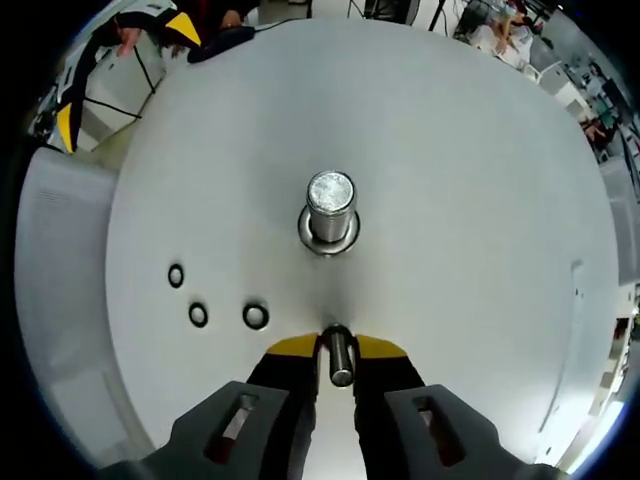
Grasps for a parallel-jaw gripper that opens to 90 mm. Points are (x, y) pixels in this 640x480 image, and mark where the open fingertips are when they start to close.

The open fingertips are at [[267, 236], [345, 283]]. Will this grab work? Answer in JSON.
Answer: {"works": false, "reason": "slips"}

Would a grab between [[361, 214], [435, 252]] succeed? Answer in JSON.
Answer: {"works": false, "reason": "finger_hits_object"}

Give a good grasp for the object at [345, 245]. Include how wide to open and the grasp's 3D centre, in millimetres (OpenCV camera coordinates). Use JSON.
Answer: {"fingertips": [[273, 197], [390, 241]], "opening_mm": 63, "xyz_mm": [1, -13, 103]}

